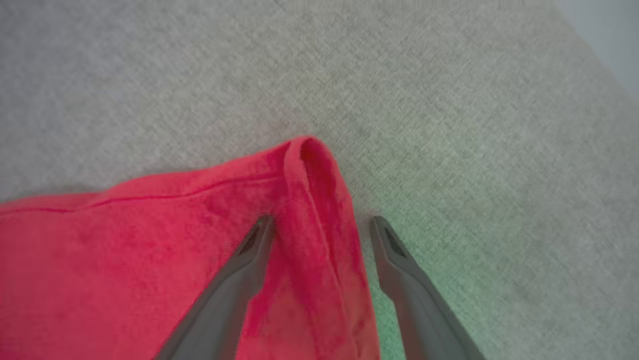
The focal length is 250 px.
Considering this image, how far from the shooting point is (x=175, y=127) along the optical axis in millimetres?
96

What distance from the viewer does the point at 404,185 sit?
0.11 metres

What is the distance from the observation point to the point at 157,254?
0.308 ft

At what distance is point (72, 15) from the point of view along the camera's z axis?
9.3 cm

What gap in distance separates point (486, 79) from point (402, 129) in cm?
5.2

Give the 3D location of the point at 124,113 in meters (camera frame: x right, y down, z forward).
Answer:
(-0.075, -0.025, 0.094)

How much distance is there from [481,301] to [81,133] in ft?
0.60

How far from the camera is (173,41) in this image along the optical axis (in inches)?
3.83

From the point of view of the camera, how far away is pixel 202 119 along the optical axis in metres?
0.10

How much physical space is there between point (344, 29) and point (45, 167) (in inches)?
5.24

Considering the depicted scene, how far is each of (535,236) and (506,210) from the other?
2.1 cm

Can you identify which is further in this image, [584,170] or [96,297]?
[584,170]

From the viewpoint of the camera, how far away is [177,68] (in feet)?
0.32

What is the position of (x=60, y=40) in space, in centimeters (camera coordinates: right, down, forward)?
(-10.2, -5.5, 9.2)

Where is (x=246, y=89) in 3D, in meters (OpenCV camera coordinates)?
(-0.029, -0.036, 0.100)

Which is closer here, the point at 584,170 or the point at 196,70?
the point at 196,70

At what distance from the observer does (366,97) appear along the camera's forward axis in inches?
4.21

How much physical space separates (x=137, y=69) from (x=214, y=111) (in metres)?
0.03

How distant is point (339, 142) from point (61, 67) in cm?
11.4

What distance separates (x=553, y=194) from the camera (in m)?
0.12
